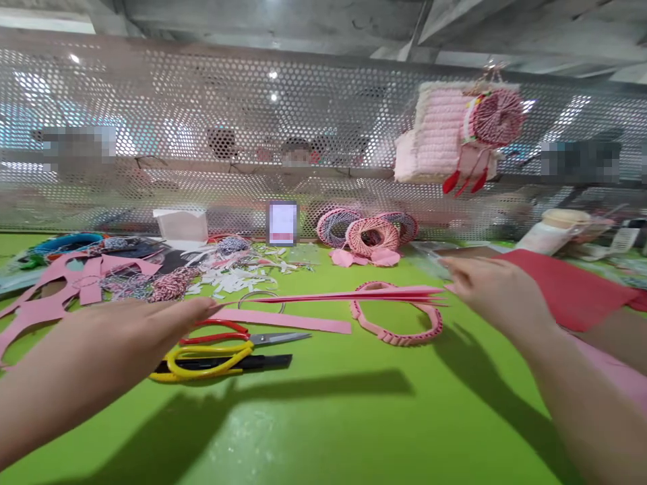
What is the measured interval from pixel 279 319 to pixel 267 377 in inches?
4.12

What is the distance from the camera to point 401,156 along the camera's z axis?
0.482 meters

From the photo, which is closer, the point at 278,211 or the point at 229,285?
the point at 229,285

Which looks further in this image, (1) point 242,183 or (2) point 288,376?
(1) point 242,183

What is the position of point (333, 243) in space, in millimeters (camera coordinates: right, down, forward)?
(22, 2, 618)

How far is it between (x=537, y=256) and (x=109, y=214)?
1296 millimetres

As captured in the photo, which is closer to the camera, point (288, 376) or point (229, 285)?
point (288, 376)

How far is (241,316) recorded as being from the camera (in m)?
0.340

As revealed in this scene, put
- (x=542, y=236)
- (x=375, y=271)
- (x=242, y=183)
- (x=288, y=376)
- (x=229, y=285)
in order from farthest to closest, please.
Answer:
(x=242, y=183) > (x=542, y=236) > (x=375, y=271) > (x=229, y=285) > (x=288, y=376)

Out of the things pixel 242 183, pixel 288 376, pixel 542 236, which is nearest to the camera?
pixel 288 376

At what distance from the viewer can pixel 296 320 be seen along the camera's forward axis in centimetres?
36.4

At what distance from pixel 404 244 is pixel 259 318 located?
49.5cm

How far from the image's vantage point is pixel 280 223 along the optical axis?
566 millimetres

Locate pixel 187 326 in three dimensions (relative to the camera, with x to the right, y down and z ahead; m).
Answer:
(-0.094, 0.077, 0.132)

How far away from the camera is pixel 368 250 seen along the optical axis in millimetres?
588

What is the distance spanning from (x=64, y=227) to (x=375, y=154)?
89.2 cm

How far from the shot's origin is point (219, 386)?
244 millimetres

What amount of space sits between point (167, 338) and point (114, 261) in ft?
1.487

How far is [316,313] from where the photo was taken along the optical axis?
1.276 ft

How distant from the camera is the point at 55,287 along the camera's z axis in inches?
11.85

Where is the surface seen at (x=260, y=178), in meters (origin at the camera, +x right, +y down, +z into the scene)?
(-0.331, -0.442, 1.055)

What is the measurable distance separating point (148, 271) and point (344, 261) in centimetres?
45.5

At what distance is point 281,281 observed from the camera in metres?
0.450
